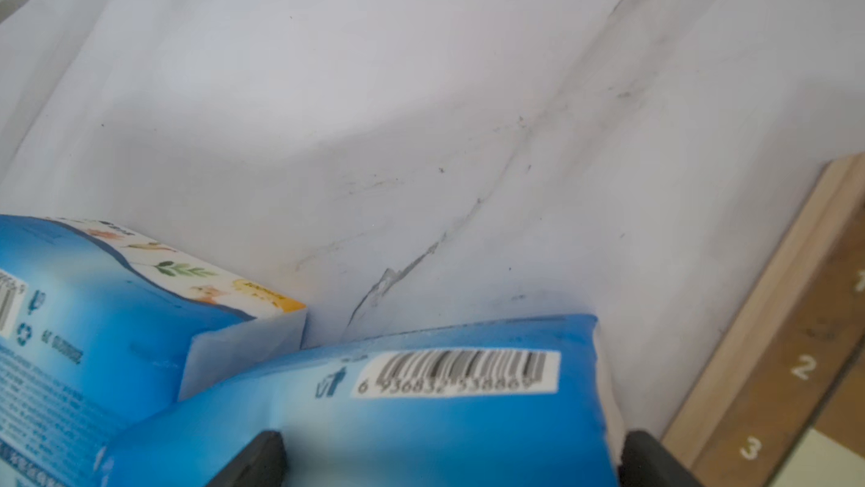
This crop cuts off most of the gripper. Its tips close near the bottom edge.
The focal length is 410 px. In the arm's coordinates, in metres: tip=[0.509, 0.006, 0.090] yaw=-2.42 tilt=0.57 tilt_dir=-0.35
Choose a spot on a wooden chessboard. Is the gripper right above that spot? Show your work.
Wooden chessboard: pixel (861, 425)
Spot straight below the gripper: (506, 367)
Offset right in the image ≈ 0.099 m
Offset up in the image ≈ 0.003 m
Image right, in the arm's axes = (cos(yaw), sin(yaw)) = (cos(-2.42), sin(-2.42)) = (-0.751, -0.661)
Image up, in the arm's axes = (-sin(yaw), cos(yaw)) = (0.661, -0.751)
Move = offset right × image right + offset up × image up = 0.099 × (-0.751, -0.661) + 0.003 × (0.661, -0.751) = (-0.072, -0.068) m
Target = tip + move = (0.509, 0.006) + (-0.072, -0.068) = (0.437, -0.062) m
Distance to move = √((-0.072)² + (-0.068)²) = 0.099 m
Lined up (within 0.02 m)? 0.099 ≥ 0.02, so no
